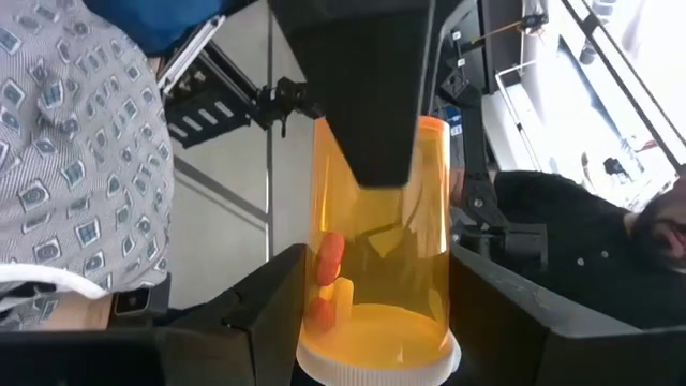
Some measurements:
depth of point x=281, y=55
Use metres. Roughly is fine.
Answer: It's roughly 3.35 metres from the lens.
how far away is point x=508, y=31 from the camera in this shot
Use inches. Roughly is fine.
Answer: It's about 204 inches away.
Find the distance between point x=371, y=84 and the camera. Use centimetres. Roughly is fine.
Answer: I'd estimate 7 centimetres.
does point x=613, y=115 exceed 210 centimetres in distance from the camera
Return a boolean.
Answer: true
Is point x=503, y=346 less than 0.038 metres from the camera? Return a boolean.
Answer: false
